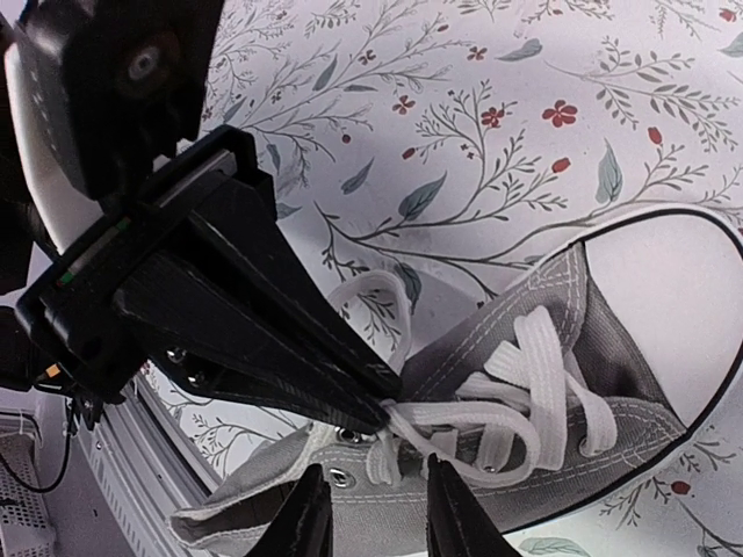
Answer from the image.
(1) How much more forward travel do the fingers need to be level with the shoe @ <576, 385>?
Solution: 8 millimeters
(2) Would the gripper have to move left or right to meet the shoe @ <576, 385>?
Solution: Right
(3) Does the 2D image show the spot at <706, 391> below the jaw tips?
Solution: No
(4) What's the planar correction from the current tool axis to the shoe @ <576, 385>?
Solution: 52 millimeters to the right, then 22 millimeters up
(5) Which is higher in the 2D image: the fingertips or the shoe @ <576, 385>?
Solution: The shoe @ <576, 385>
